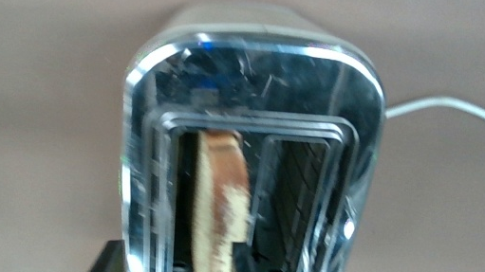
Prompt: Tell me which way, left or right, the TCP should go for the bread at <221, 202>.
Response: Right

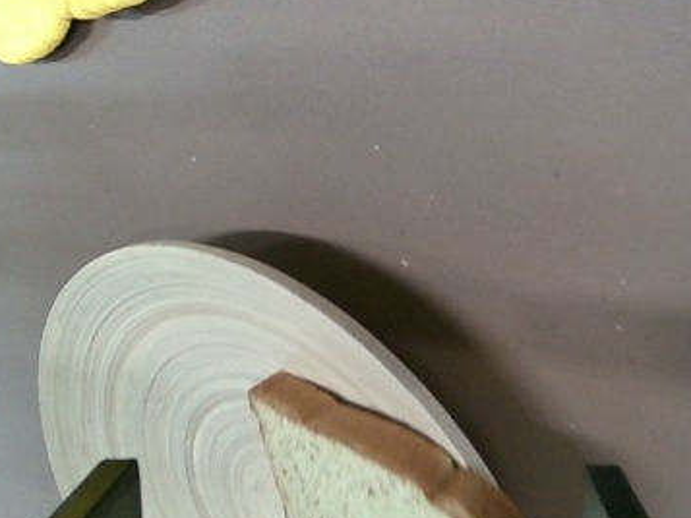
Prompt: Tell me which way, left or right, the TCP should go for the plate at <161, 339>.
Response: Left

